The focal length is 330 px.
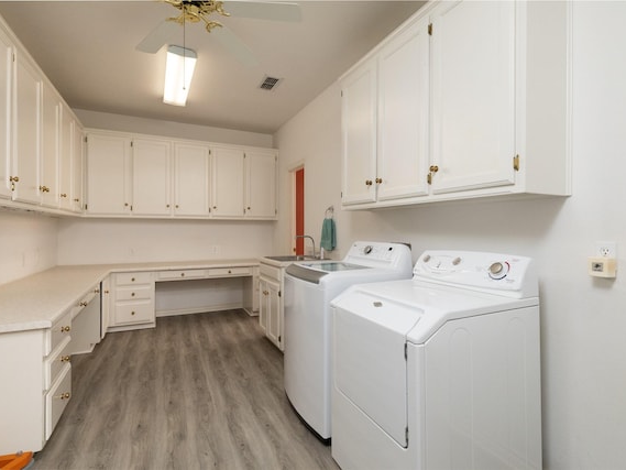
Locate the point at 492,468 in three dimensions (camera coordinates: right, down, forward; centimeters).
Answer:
(71, 93, 129)

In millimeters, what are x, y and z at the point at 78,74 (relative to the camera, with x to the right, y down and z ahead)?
(-2187, -1503, 3176)

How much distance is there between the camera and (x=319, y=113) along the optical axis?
3568mm

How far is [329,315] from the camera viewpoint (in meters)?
1.86

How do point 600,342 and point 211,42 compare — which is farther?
point 211,42

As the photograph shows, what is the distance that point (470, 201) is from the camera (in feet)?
5.63

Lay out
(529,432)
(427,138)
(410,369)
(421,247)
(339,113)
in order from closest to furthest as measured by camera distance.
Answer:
(410,369)
(529,432)
(427,138)
(421,247)
(339,113)

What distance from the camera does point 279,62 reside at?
289 cm

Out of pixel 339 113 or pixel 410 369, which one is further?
pixel 339 113

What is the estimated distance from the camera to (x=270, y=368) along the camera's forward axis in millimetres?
2926

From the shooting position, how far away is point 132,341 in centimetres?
359

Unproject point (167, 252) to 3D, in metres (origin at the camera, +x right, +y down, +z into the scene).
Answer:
(-1.98, 0.24, 4.60)

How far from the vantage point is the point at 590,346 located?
1.33 metres

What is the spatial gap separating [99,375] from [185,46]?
2749 millimetres

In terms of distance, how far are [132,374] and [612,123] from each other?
11.4ft

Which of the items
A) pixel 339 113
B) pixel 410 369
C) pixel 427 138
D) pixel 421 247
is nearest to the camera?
pixel 410 369

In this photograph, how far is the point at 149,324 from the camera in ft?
13.3

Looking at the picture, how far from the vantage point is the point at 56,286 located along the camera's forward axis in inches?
102

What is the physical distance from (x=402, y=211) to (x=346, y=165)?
542mm

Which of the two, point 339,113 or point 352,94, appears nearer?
point 352,94

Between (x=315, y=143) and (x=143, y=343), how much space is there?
2807mm

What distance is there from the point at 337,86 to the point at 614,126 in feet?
7.89

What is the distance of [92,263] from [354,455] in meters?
4.03
